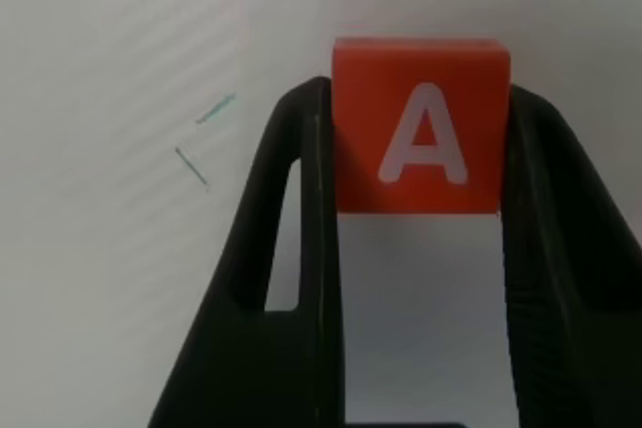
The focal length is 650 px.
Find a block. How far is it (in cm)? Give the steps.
Pixel: (418, 89)
Edge pixels: (420, 41), (420, 212)
Apparent size = 212 - 41 = 171 px
Real size ~ 3.0 cm
Distance from the camera = focal length * real size / apparent size = 650 * 3.0 / 171 = 11.4 cm
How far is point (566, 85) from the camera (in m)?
0.134
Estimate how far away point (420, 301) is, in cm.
14.6
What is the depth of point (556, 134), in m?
0.106
